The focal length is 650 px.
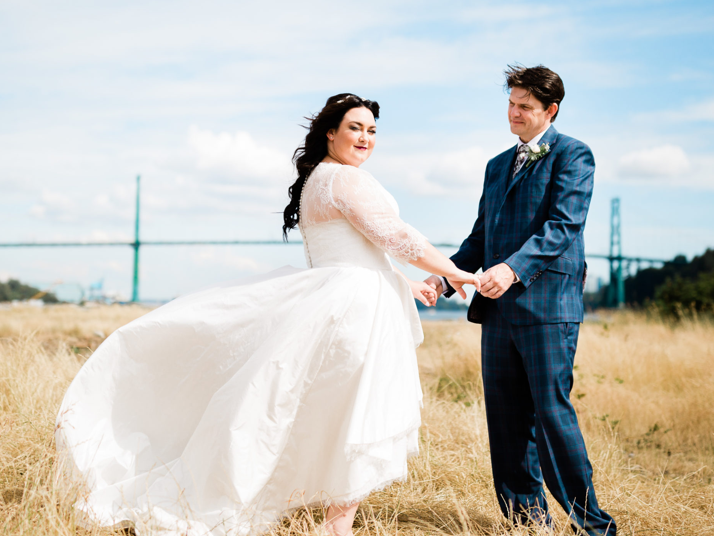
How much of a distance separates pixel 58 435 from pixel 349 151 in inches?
69.8

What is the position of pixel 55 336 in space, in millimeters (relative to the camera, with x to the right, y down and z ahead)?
(-5171, 1166, 10787)

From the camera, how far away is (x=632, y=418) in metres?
5.54

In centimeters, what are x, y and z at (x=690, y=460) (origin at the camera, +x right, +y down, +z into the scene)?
(232, 135, 470)

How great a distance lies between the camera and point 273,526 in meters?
2.68

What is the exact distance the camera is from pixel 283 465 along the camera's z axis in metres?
2.68

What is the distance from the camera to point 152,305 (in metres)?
24.7

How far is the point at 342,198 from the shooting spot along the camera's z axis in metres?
2.74

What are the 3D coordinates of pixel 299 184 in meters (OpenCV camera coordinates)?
(-0.27, -0.39, 3.03)

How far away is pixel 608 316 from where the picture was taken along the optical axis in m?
17.7

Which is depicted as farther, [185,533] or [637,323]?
[637,323]

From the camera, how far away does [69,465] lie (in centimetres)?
266

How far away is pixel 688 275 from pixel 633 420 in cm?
2701

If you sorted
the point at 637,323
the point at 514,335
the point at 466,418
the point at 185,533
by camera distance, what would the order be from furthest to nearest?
the point at 637,323
the point at 466,418
the point at 514,335
the point at 185,533

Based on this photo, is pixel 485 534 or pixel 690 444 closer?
pixel 485 534

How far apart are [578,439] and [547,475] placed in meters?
0.21

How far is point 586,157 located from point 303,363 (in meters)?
1.49

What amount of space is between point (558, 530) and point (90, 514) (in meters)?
2.02

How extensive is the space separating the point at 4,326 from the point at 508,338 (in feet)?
34.9

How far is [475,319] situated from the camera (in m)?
3.04

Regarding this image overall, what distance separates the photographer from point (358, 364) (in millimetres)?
2609

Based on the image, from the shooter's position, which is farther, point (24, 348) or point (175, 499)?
point (24, 348)

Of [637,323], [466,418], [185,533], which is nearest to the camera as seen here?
[185,533]
